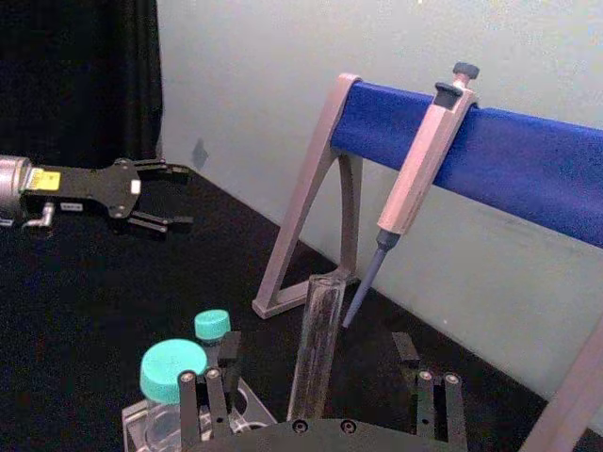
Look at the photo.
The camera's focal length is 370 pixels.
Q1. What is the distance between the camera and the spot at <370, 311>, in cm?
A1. 47.4 centimeters

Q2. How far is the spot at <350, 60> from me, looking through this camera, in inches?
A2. 19.5 inches

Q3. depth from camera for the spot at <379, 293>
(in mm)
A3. 513 millimeters

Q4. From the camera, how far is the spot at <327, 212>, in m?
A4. 0.575 meters

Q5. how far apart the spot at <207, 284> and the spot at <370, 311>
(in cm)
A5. 21.2 centimeters

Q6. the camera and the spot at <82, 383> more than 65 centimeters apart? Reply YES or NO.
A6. NO

